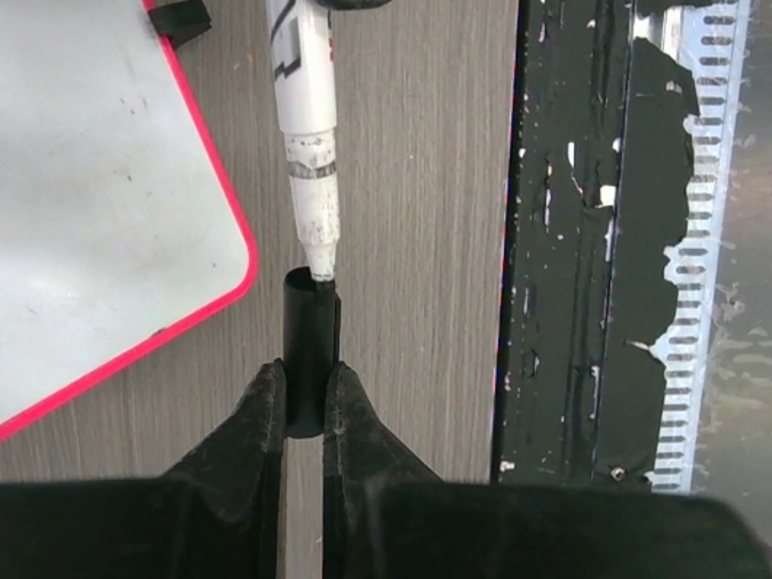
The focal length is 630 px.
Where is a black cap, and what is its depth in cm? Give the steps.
Location: (309, 322)
Opposite edges: (283, 352), (338, 352)
Apparent span = 338 − 283 = 55 px
Real span ≈ 1.2 cm
Depth = focal length × real span / apparent span = 630 × 1.2 / 55 = 13.7 cm
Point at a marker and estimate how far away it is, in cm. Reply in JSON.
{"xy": [309, 140], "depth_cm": 10.2}
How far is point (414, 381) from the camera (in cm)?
39.1
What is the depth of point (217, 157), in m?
0.339
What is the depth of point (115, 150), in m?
0.294
